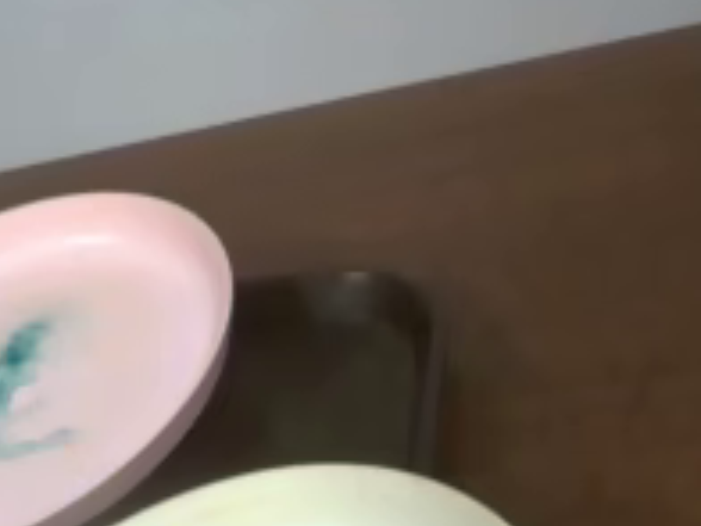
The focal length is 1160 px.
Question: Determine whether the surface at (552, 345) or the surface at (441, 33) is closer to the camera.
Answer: the surface at (552, 345)

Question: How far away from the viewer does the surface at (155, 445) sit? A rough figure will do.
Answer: roughly 38 centimeters

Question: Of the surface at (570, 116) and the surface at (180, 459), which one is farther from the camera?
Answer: the surface at (570, 116)

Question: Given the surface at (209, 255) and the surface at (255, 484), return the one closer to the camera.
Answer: the surface at (255, 484)

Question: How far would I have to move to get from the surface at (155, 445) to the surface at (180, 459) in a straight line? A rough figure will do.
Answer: roughly 2 centimeters

